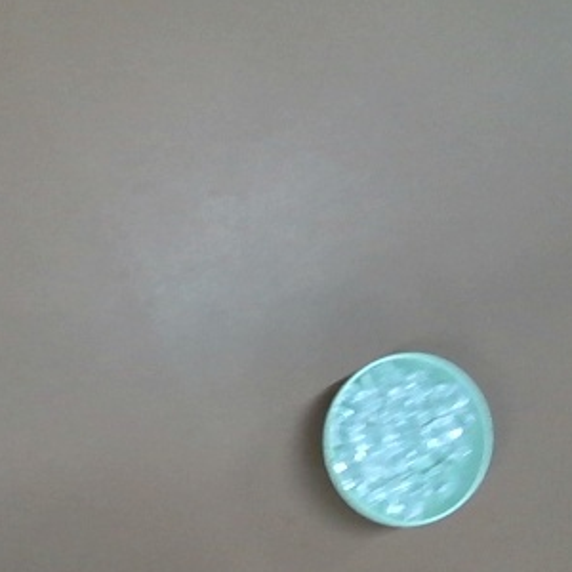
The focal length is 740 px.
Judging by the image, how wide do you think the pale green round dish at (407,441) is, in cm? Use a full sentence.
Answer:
From the image, the width of the pale green round dish at (407,441) is estimated at 13.6 cm.
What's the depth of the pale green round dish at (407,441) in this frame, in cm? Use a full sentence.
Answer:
The estimated depth of the pale green round dish at (407,441) from the camera is 58.8 cm.
